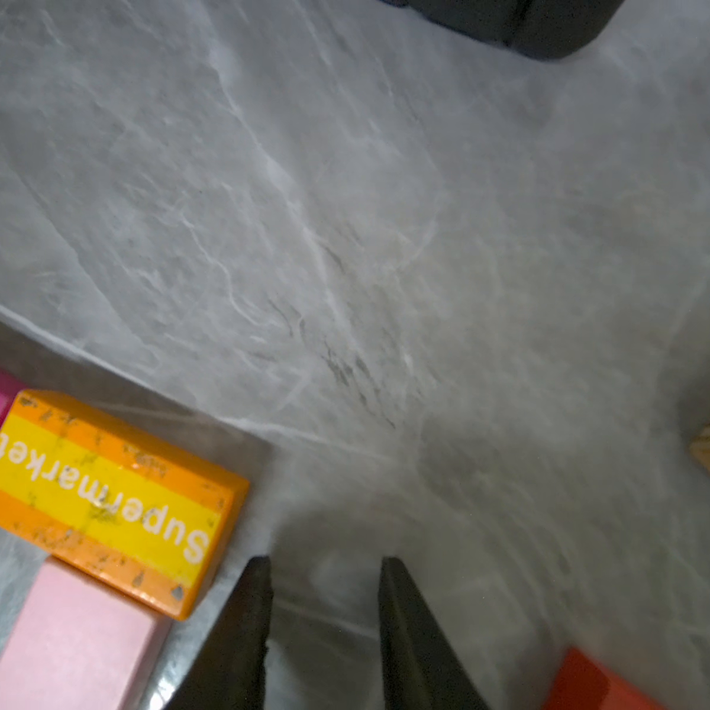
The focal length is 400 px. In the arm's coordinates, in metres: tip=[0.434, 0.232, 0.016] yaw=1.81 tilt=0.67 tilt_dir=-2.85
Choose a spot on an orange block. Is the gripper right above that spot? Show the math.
Orange block: at (107, 497)
Spot straight below the gripper: (327, 575)
Gap right in the image ≈ -0.050 m
Gap up in the image ≈ 0.018 m
Image right, in the arm's axes = (cos(yaw), sin(yaw)) = (cos(1.81), sin(1.81)) = (-0.237, 0.972)
Image up, in the arm's axes = (-sin(yaw), cos(yaw)) = (-0.972, -0.237)
Move = gap right × image right + gap up × image up = -0.050 × (-0.237, 0.972) + 0.018 × (-0.972, -0.237) = (-0.006, -0.053) m
Goal = tip + move = (0.434, 0.232) + (-0.006, -0.053) = (0.428, 0.179) m
Distance to move = √((-0.006)² + (-0.053)²) = 0.053 m
Lined up (within 0.02 m)? 0.053 ≥ 0.02, so no
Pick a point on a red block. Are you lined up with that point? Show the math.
Red block: at (590, 682)
Spot straight below the gripper: (327, 575)
Gap right in the image ≈ 0.057 m
Gap up in the image ≈ -0.016 m
Image right, in the arm's axes = (cos(yaw), sin(yaw)) = (cos(1.81), sin(1.81)) = (-0.237, 0.972)
Image up, in the arm's axes = (-sin(yaw), cos(yaw)) = (-0.972, -0.237)
Move = gap right × image right + gap up × image up = 0.057 × (-0.237, 0.972) + (-0.016) × (-0.972, -0.237) = (0.002, 0.059) m
Goal = tip + move = (0.434, 0.232) + (0.002, 0.059) = (0.436, 0.291) m
Distance to move = √(0.002² + 0.059²) = 0.059 m
Lined up (within 0.02 m)? 0.059 ≥ 0.02, so no
